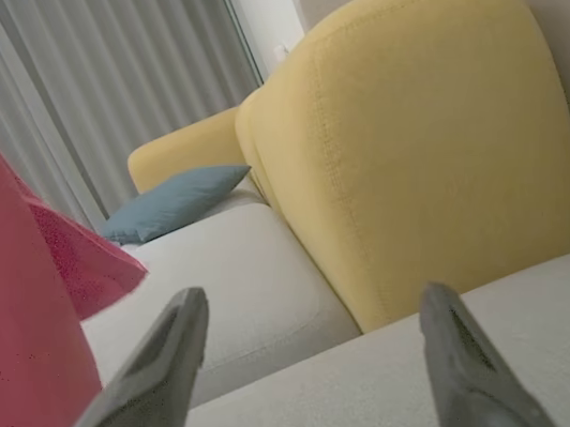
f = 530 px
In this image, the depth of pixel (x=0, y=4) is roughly 3.6 m.
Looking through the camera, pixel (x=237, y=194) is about 2.0 m away.
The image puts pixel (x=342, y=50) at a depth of 0.6 m.
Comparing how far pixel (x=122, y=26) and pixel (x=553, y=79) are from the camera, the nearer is pixel (x=553, y=79).
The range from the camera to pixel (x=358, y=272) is 0.6 m.
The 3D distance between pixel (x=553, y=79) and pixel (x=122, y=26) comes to 3.5 m.
